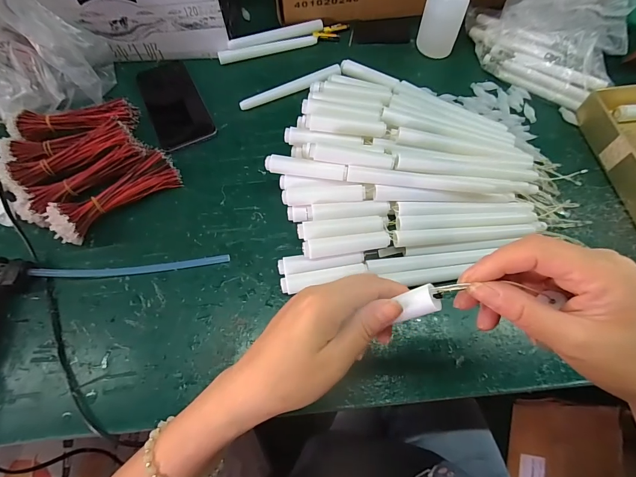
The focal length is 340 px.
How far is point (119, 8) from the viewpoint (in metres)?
0.421

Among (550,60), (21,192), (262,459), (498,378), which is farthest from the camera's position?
(262,459)

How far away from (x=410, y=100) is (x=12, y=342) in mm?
511

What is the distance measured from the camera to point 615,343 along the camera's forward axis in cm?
16.3

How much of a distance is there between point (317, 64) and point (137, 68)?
0.878 feet

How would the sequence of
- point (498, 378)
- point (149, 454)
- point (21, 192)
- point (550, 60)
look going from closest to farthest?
point (149, 454) < point (498, 378) < point (21, 192) < point (550, 60)

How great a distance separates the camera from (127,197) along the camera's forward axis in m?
0.386

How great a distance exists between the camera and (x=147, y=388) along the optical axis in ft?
1.045

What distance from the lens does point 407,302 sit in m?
0.205

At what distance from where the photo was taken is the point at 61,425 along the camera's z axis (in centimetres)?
30.9

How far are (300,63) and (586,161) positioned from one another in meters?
0.400

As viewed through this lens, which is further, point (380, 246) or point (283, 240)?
point (283, 240)

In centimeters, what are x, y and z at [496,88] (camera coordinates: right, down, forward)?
(24.5, -20.7, 46.1)

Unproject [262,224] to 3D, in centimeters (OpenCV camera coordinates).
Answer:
(-6.4, -1.6, 38.7)

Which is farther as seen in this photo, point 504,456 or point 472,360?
point 504,456

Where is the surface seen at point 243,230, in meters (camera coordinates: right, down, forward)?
(-0.086, -0.009, 0.385)

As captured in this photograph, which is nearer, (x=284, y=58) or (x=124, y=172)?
(x=124, y=172)

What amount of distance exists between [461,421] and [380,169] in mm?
409

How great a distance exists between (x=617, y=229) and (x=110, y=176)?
58.5cm

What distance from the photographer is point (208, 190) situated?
406 millimetres

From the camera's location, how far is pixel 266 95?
461 mm

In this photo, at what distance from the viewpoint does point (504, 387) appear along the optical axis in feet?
1.013

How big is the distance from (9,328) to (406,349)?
404 millimetres
